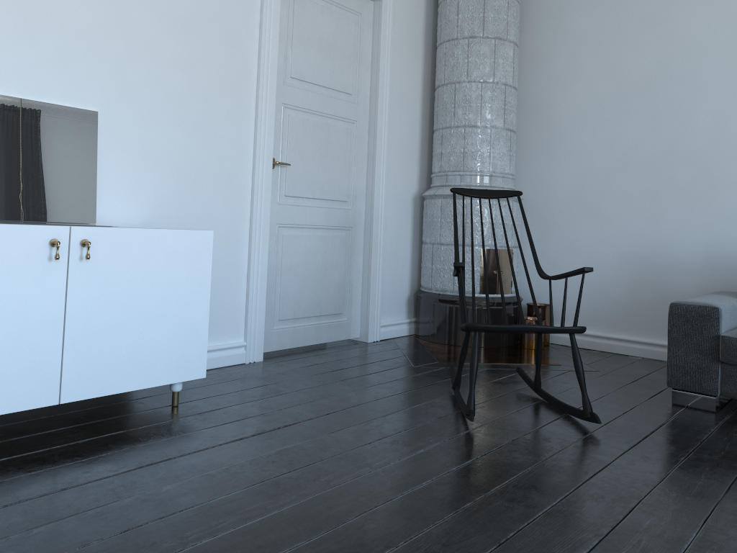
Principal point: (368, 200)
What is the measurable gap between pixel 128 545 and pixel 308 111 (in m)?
2.82

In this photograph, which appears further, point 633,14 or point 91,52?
point 633,14

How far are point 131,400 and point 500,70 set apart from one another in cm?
315

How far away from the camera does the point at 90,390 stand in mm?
2258

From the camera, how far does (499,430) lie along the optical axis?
2.47 metres

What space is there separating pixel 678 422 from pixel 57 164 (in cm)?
285

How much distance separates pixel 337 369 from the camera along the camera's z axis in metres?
3.43

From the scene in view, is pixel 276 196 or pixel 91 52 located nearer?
pixel 91 52

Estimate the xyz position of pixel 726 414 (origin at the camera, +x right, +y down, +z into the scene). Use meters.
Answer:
(1.61, 0.96, 2.85)

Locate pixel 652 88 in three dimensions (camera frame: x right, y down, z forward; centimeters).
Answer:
(189, -75, 422)

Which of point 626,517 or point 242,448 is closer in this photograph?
point 626,517

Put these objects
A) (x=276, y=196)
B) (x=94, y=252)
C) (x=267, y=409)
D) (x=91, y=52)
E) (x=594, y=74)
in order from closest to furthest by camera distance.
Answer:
1. (x=94, y=252)
2. (x=267, y=409)
3. (x=91, y=52)
4. (x=276, y=196)
5. (x=594, y=74)

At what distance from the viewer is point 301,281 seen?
3.90m

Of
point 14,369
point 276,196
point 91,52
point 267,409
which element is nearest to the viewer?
point 14,369

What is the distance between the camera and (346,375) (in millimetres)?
3294

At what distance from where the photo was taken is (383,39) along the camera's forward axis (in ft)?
14.4

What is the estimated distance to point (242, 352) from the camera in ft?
11.3

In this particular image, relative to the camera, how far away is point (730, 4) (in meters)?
3.95

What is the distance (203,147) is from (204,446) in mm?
1605

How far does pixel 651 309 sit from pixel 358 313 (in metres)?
1.93

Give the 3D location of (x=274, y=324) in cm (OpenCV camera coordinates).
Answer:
(-55, 73, 374)

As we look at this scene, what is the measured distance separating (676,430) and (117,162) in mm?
2676

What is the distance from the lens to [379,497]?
5.94 feet
